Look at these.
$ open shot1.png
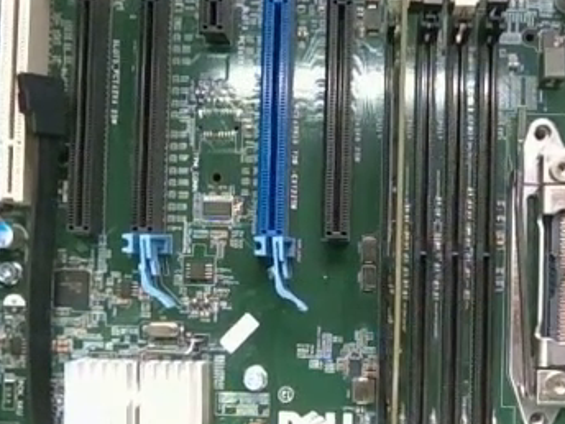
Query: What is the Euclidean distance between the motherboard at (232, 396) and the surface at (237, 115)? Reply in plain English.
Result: As the crow flies, the motherboard at (232, 396) to the surface at (237, 115) is 92 millimetres.
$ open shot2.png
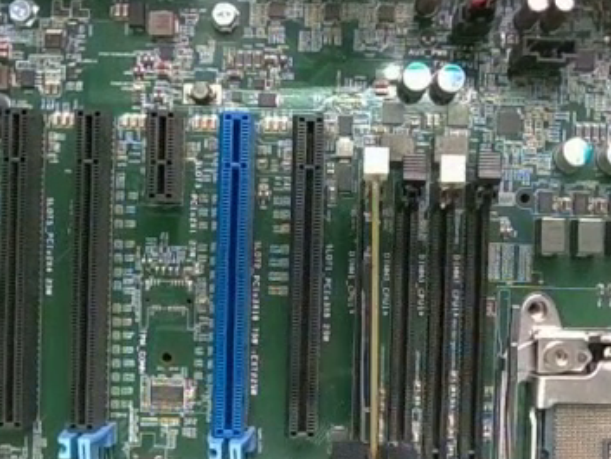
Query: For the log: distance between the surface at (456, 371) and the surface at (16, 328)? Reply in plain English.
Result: A string stretched from the surface at (456, 371) to the surface at (16, 328) would measure 124 millimetres.
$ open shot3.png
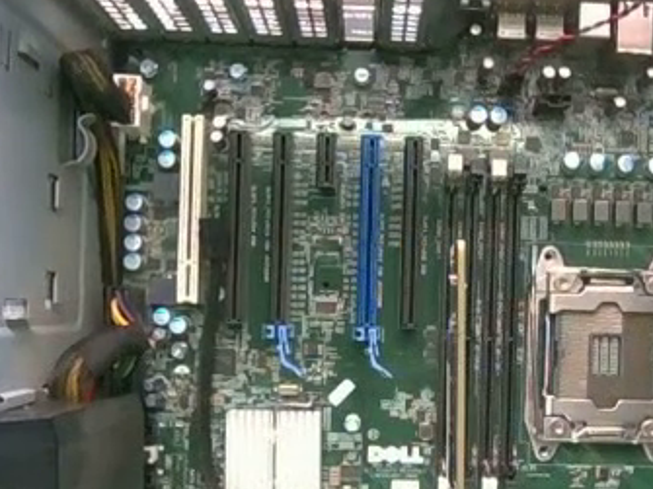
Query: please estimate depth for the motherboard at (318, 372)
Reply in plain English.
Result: The depth of the motherboard at (318, 372) is 363 millimetres.
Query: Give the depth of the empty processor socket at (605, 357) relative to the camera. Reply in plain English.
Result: Looking through the camera, the empty processor socket at (605, 357) is about 354 millimetres away.
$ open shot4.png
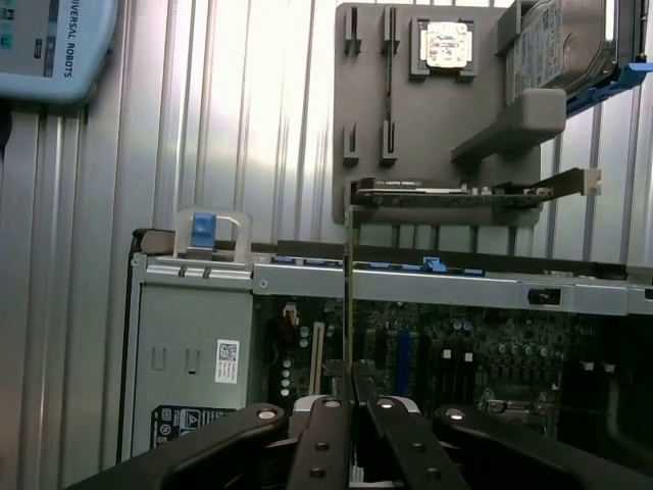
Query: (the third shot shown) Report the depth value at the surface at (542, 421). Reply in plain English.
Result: By my estimate, the surface at (542, 421) is 352 millimetres from the camera.
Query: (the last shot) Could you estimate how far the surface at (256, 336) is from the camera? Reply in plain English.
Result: The estimated depth of the surface at (256, 336) from the camera is 260 millimetres.
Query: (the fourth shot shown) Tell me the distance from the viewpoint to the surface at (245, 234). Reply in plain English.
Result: The surface at (245, 234) sits 265 millimetres from the camera.
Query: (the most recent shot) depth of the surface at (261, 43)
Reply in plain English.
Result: The camera is separated from the surface at (261, 43) by 398 millimetres.
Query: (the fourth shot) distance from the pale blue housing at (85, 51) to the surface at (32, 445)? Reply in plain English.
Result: A string stretched from the pale blue housing at (85, 51) to the surface at (32, 445) would measure 383 millimetres.
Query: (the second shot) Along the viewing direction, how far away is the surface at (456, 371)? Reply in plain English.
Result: Looking through the camera, the surface at (456, 371) is about 193 millimetres away.
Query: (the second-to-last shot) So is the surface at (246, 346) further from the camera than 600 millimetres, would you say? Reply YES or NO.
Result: NO.
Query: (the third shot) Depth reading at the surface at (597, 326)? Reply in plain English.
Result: The range from the camera to the surface at (597, 326) is 355 millimetres.
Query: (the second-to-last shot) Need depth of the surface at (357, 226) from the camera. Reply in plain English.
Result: The surface at (357, 226) sits 368 millimetres from the camera.
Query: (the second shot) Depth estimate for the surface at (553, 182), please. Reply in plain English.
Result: From where the picture was taken, the surface at (553, 182) is about 196 millimetres away.
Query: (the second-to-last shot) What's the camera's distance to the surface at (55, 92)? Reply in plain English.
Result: The surface at (55, 92) lies at roughly 319 millimetres from the camera.
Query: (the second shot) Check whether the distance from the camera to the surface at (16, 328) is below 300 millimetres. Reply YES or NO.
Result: YES.
